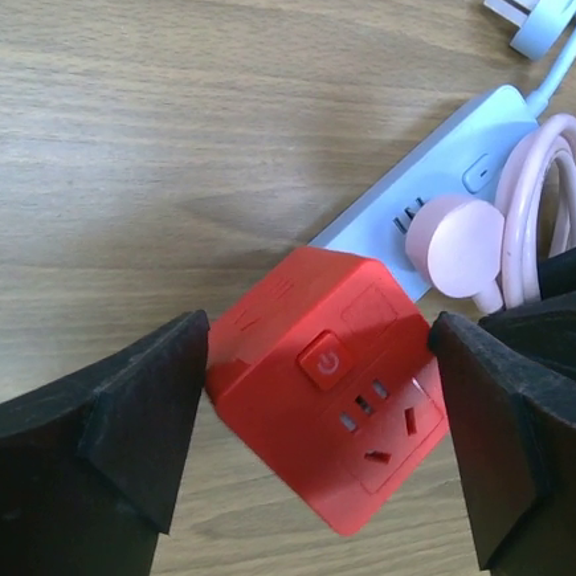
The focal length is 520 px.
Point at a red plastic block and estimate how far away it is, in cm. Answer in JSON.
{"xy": [322, 376], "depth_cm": 13.4}
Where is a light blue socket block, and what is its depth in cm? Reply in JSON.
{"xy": [461, 159], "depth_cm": 21.3}
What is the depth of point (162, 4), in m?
0.192
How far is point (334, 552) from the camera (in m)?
0.243
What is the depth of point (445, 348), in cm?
14.1
